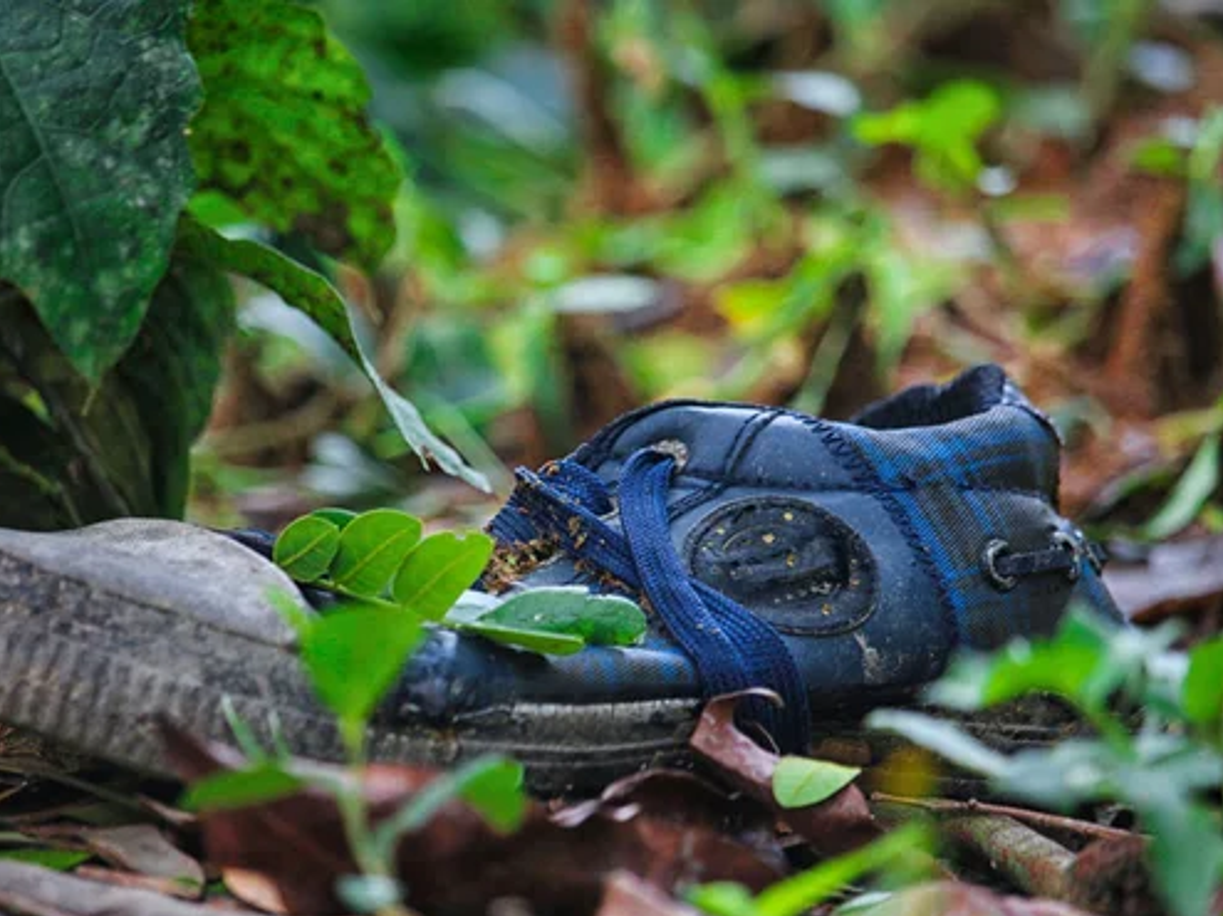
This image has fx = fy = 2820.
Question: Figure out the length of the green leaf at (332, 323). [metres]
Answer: close to 0.098m

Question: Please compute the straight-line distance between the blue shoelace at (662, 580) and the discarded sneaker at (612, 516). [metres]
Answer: Looks like 0.030m.

